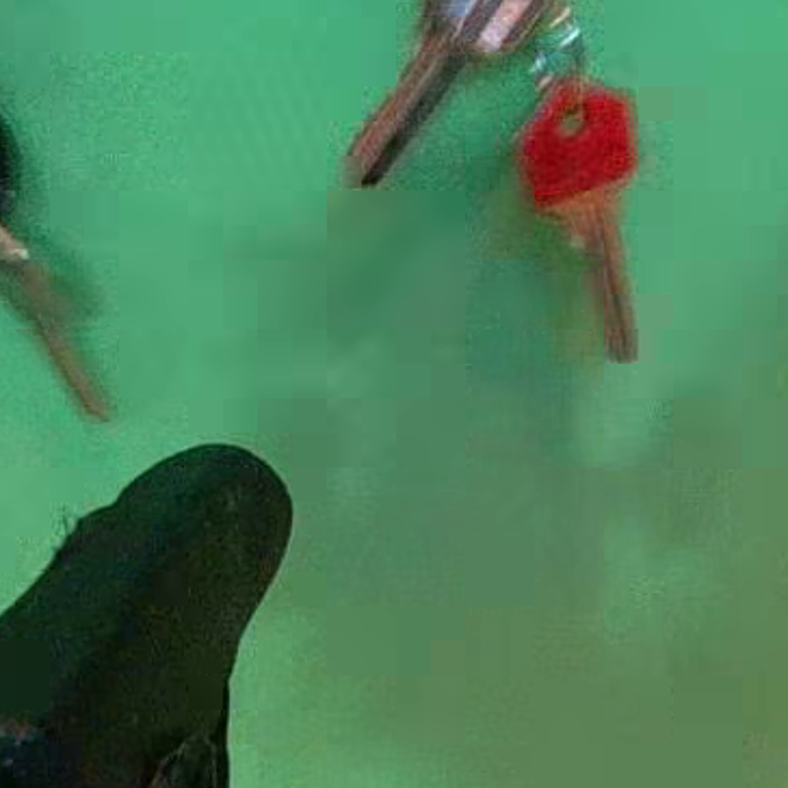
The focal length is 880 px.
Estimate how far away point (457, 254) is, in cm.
15.6
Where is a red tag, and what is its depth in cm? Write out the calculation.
Position in the image: (579, 141)
Edges: (522, 159), (633, 122)
Apparent size = sqrt((633 - 522)**2 + (159 - 122)**2) = 117 px
Actual size ~ 1.8 cm
Distance from the camera = focal length * actual size / apparent size = 880 * 1.8 / 117 = 13.5 cm
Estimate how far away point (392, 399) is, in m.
0.173
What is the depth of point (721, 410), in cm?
18.3
